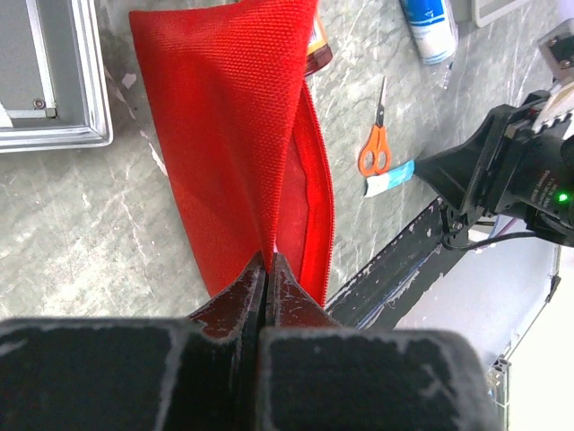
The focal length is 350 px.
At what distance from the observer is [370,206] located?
0.360m

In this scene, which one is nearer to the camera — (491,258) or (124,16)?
(124,16)

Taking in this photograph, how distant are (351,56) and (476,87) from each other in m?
0.221

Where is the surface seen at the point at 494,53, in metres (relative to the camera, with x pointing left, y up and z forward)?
(-0.257, 0.203, 0.428)

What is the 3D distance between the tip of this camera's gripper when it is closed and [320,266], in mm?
42

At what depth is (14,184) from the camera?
0.183 metres

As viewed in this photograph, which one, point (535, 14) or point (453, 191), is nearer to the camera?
point (453, 191)

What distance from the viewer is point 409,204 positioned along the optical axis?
15.71 inches

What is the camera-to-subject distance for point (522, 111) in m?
0.268

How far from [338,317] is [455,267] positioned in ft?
0.754

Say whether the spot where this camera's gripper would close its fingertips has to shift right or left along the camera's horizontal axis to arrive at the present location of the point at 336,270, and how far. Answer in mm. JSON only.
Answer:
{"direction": "right", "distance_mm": 50}

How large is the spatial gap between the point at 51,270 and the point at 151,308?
2.69 inches

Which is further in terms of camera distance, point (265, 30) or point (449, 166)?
point (449, 166)

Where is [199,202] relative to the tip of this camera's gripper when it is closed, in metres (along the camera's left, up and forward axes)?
(0.051, 0.028, 0.053)

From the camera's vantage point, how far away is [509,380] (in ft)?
2.629

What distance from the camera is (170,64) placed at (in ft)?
0.533

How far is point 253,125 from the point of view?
0.124 m

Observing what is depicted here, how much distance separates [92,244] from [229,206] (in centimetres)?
9.8

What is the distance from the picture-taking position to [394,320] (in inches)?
17.15

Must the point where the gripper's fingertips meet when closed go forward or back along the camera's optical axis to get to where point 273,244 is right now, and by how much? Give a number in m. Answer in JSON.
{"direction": "back", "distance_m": 0.020}

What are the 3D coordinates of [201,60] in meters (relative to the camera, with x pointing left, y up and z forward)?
(0.034, 0.063, 0.140)

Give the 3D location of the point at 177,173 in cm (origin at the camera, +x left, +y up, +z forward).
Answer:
(6.4, 2.6, 20.7)

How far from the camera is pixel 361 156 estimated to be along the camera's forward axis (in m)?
0.332

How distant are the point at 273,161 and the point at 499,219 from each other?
20.57 inches

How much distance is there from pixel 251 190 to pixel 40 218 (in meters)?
0.135

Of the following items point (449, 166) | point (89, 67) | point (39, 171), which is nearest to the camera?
point (89, 67)

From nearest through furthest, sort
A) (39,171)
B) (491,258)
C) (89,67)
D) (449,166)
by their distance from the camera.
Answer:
(89,67)
(39,171)
(449,166)
(491,258)
